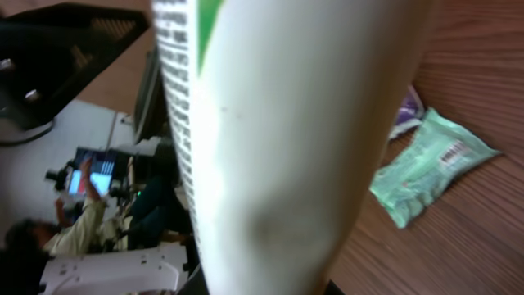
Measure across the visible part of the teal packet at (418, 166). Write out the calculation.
Real size: about 12.0 cm
Edge pixels: (378, 199), (466, 129)
Apparent size = sqrt((466 - 378)^2 + (199 - 129)^2) = 112 px
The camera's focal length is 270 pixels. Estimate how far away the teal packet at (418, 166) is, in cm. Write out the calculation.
Depth = focal length * real size / apparent size = 270 * 12.0 / 112 = 28.9 cm
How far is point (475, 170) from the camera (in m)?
0.274
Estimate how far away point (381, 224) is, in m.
0.349
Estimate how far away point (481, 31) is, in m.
0.298
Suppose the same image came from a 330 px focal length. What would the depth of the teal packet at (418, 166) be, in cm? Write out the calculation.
Depth = focal length * real size / apparent size = 330 * 12.0 / 112 = 35.4 cm
